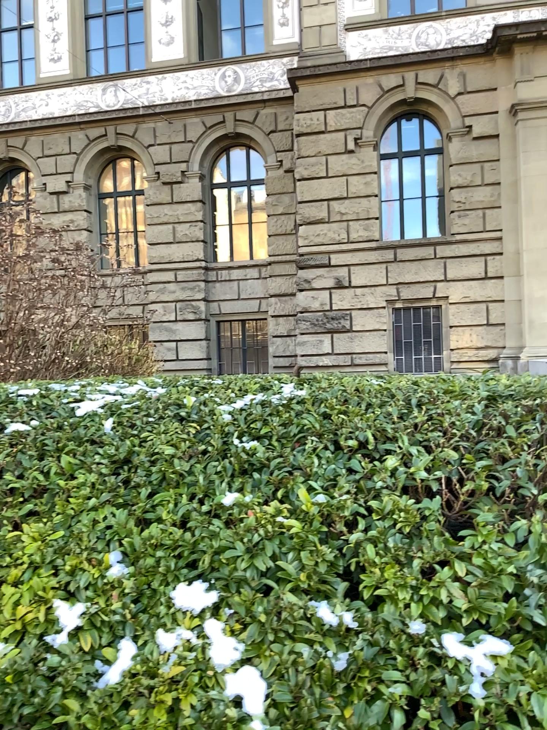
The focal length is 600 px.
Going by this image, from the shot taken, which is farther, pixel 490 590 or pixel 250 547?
pixel 250 547

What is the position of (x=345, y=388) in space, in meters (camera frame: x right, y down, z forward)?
(0.38, 0.16, 3.17)

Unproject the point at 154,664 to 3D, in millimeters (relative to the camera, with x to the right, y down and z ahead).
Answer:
(-333, 862, 1696)

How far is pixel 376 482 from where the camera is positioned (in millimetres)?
2227

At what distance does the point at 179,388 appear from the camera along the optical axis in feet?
10.7

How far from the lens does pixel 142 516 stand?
7.13 feet

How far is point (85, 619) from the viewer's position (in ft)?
6.07

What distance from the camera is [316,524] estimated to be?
206 cm

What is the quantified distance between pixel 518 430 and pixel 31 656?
75.0 inches

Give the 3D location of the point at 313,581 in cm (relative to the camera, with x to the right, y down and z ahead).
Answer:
(13, 70, 189)

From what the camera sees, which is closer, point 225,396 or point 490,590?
point 490,590

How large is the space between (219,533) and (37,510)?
0.71 meters

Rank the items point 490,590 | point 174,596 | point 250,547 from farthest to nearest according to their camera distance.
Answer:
point 250,547 → point 174,596 → point 490,590

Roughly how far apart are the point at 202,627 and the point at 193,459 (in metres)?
0.80

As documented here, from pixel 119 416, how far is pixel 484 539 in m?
1.67

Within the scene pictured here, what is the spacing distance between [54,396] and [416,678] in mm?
2264

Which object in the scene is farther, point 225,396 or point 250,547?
point 225,396

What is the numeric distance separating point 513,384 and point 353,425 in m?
0.88

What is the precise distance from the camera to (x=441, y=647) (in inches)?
64.7

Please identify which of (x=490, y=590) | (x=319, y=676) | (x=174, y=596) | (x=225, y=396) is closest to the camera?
(x=319, y=676)

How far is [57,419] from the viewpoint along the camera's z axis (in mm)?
2822

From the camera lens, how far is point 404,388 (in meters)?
3.08

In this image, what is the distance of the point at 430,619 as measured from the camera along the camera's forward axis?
5.63 feet
